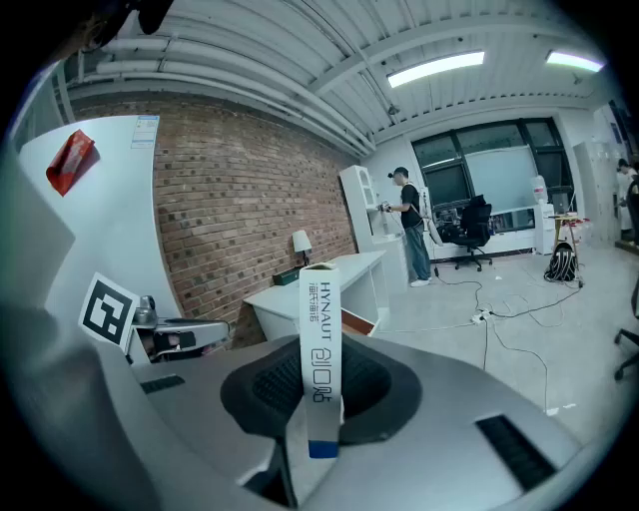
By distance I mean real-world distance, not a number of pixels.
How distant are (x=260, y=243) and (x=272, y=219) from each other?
258 mm

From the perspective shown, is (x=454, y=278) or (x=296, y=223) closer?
(x=296, y=223)

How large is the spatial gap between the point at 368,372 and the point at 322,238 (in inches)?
69.56

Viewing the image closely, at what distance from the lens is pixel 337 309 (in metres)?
0.09

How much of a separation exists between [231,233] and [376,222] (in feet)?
7.87

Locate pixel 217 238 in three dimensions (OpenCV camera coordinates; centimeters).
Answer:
(-73.8, -12.2, 91.8)

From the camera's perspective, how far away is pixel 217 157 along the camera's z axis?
916mm

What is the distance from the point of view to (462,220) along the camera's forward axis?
2.46m

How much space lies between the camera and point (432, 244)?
2.74 meters

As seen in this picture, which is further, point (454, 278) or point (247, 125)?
point (454, 278)

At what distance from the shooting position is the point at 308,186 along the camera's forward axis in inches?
67.53

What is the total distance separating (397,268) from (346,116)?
2.73m

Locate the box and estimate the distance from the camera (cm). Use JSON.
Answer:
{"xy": [319, 344], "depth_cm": 8.6}

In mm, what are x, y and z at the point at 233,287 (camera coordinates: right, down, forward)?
(-642, 230, 966)

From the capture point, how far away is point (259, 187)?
3.967 ft

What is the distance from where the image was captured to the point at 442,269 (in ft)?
7.77

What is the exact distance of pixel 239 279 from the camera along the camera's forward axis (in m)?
1.01

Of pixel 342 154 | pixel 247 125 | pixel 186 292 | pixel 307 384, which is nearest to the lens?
pixel 307 384
